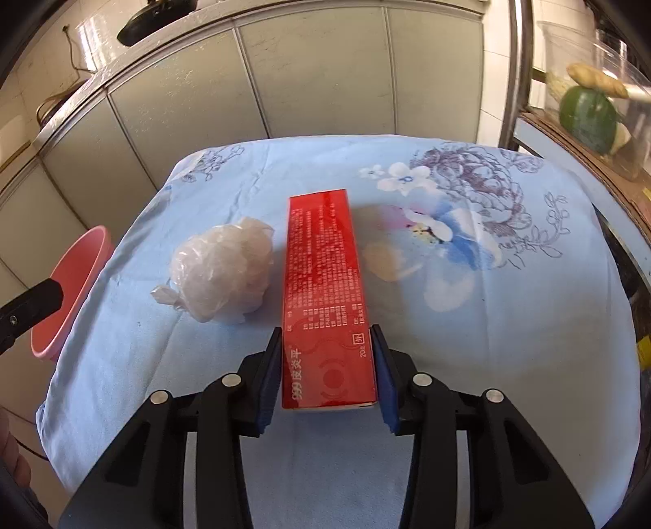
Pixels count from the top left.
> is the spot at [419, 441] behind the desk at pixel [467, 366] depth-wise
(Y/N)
N.
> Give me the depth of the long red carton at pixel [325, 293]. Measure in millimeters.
121 millimeters from the camera.
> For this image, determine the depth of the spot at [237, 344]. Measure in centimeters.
About 13.6 centimeters from the camera.
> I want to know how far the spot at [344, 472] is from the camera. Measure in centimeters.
The camera is 8.7 centimeters from the spot at [344, 472].
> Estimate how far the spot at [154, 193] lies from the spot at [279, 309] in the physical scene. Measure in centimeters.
I'd say 77.5 centimeters.
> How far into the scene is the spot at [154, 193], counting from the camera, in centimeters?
Somewhere near 64.6 centimeters.
